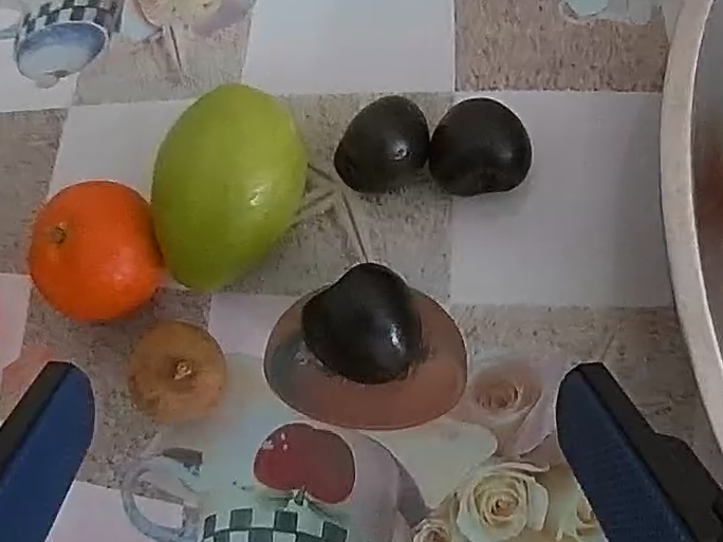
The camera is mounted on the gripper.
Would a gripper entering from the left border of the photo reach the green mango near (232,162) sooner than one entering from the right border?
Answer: yes
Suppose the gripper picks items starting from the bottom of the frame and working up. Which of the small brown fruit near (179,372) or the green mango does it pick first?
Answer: the small brown fruit
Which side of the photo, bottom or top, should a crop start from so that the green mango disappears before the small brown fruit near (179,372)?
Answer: top
